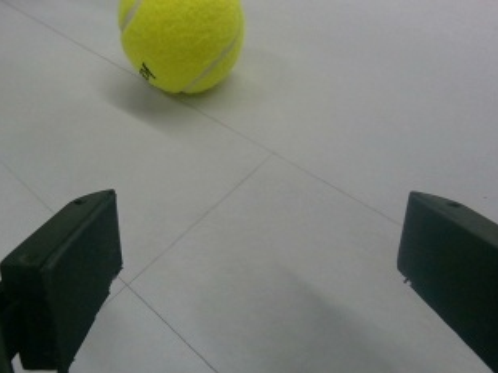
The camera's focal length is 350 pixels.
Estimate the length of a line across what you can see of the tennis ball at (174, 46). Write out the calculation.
Physical size ≈ 5.9 cm
Opposite edges: (124, 46), (240, 46)
Size in pixels = 240 − 124 = 116 px
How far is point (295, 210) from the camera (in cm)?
15.2
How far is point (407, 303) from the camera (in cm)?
12.6
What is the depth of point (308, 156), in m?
0.173
